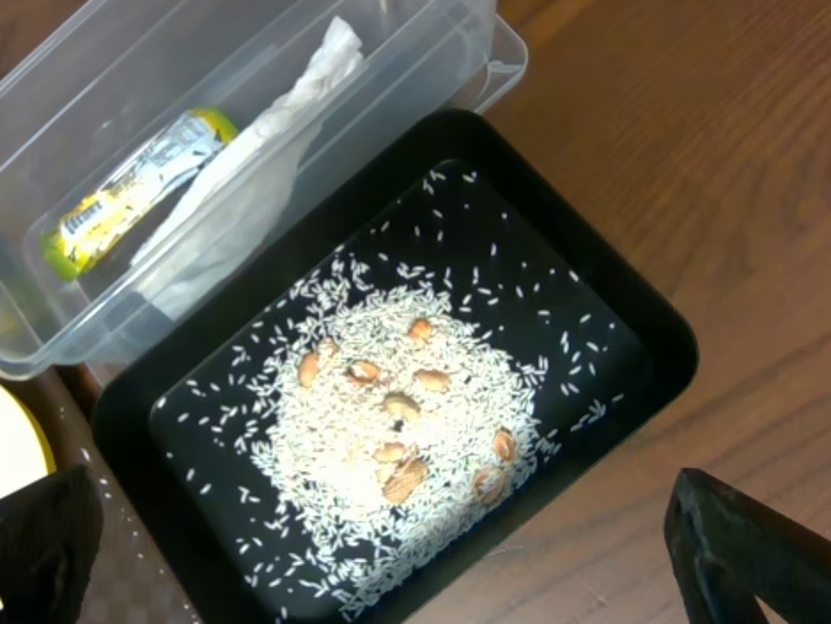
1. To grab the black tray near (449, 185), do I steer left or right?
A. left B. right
B
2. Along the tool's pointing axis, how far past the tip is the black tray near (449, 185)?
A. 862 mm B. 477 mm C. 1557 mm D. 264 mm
D
